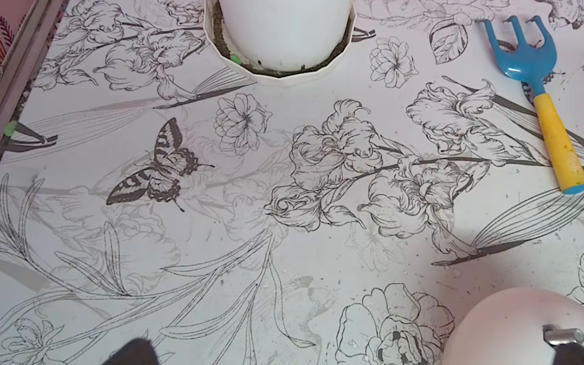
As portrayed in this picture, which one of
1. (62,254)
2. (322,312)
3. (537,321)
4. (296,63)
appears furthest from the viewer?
(296,63)

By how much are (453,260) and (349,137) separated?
0.482ft

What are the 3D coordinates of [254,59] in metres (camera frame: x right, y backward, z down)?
(-0.036, -0.414, -0.120)

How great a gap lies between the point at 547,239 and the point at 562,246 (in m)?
0.01

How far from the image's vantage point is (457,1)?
18.02 inches

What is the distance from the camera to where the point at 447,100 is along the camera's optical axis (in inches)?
16.16

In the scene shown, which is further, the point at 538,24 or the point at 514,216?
the point at 538,24

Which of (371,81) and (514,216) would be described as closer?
(514,216)

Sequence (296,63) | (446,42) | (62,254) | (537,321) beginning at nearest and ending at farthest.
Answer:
(537,321), (62,254), (296,63), (446,42)

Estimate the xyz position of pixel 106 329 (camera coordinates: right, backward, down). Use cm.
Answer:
(-13.6, -34.8, 10.2)

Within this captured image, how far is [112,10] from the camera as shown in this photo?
45.6 cm

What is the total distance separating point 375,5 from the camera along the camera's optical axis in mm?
457

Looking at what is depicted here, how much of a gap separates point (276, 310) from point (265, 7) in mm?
234

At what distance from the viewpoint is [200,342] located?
34.2 centimetres

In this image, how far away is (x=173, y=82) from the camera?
42.3cm

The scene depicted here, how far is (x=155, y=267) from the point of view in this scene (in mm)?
362

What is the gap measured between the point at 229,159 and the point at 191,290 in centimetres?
11.1

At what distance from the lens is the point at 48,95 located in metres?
0.42

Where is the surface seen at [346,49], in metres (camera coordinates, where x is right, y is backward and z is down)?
(0.059, -0.417, -0.135)

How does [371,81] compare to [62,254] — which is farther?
[371,81]

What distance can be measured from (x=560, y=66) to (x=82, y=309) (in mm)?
527

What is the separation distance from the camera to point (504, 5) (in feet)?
1.49

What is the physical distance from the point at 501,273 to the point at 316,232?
0.17 metres
